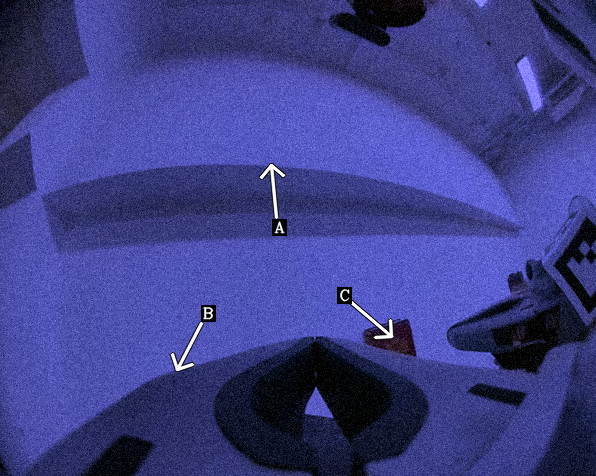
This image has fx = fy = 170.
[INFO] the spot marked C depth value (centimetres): 46
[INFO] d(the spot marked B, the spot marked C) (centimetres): 64
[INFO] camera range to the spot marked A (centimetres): 49
